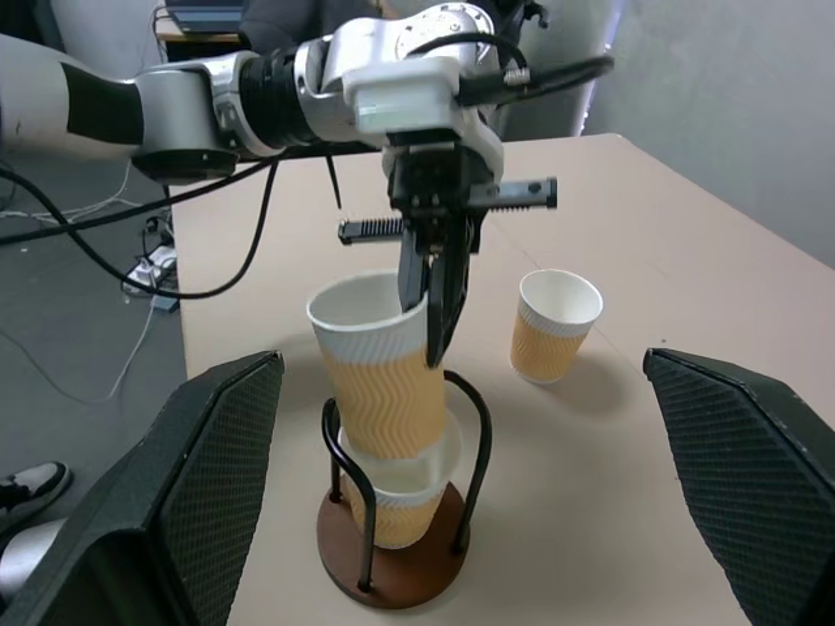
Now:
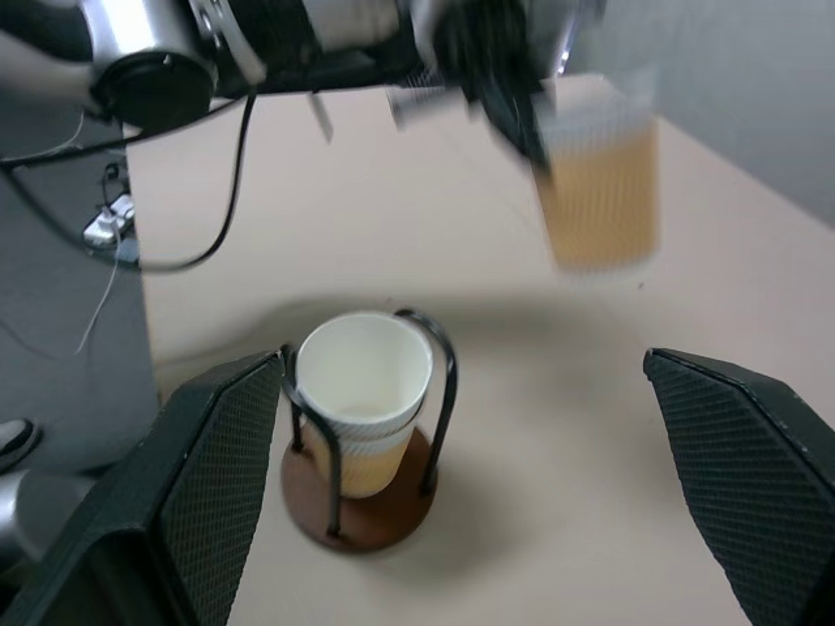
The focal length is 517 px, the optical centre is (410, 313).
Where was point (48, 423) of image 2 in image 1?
[80, 466]
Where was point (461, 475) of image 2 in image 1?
[492, 530]
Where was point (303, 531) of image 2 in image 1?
[337, 583]
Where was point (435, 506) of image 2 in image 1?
[466, 562]
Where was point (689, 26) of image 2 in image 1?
[708, 90]
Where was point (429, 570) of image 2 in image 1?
out of view
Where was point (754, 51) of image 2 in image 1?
[773, 113]
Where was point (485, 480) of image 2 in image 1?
[516, 536]
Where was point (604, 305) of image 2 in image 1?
[632, 361]
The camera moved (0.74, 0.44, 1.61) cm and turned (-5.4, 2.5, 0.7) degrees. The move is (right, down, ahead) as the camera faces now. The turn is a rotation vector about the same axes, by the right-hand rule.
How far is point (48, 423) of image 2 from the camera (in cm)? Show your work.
Match in image 1: (80, 466)
Lens distortion: small
With the camera's turn undone = (80, 466) rotated by (5.4, -2.5, -0.7) degrees = (57, 422)
Parallax in x = 57 − 48 = 9 px, too small to triangulate
Depth by eye ≈ 114.5 cm
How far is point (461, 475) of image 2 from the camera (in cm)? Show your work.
Match in image 1: (492, 530)
Lens distortion: small
With the camera's turn undone = (492, 530) rotated by (5.4, -2.5, -0.7) degrees = (469, 473)
Parallax in x = 469 − 461 = 8 px, too small to triangulate
Depth by eye ≈ 35.6 cm
